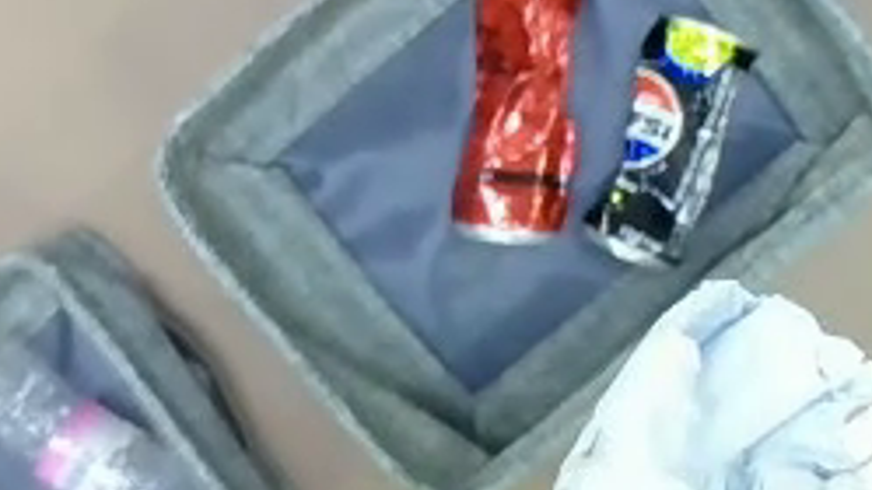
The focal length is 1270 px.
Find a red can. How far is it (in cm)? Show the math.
Pixel: (516, 173)
Endpoints: (478, 101), (569, 111)
Size in pixels = √((569 - 478)² + (111 - 101)²) = 92 px
True size ≈ 4.2 cm
Distance from the camera = focal length × true size / size in pixels = 1270 × 4.2 / 92 = 58.0 cm
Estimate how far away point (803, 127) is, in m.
0.603
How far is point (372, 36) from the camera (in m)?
0.606
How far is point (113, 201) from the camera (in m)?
0.637
